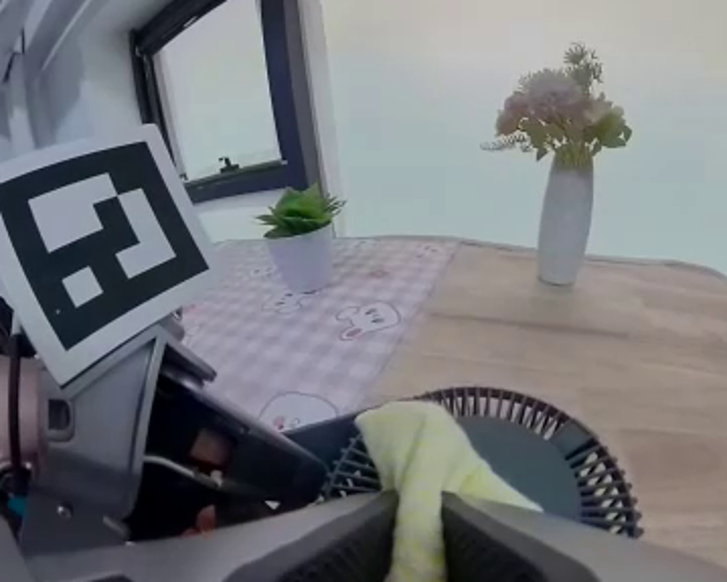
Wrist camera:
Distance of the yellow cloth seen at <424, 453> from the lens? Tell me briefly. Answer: Roughly 9.4 centimeters.
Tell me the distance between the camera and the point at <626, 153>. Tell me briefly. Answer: 68.1 centimeters from the camera.
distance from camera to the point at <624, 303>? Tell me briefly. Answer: Roughly 34.1 centimeters.
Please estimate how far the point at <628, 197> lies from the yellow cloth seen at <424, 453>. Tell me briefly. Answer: I get 106.0 centimeters.
